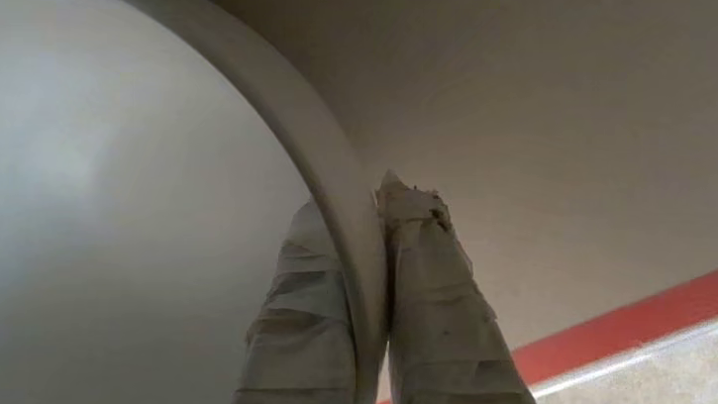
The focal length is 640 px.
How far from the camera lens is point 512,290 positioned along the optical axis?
137 mm

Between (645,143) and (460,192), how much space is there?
39 millimetres

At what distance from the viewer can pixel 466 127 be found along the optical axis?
0.137 meters

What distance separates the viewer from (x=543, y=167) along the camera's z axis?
5.38 inches

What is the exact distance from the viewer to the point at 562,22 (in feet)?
0.464

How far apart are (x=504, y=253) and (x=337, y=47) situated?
0.057 m

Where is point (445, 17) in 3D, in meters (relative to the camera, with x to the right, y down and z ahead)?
(0.018, -0.038, 0.137)

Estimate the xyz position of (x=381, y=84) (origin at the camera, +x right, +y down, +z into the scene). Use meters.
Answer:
(0.005, -0.025, 0.140)

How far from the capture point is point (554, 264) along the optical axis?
0.135 m

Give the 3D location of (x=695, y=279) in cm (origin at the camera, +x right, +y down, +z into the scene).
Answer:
(6.9, 1.6, 13.5)

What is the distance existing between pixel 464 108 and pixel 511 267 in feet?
0.115

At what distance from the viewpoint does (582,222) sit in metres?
0.136

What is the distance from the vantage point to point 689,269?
13.6 centimetres

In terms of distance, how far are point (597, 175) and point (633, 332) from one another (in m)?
0.034

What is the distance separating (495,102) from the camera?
0.456 feet

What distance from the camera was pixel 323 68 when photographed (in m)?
0.141
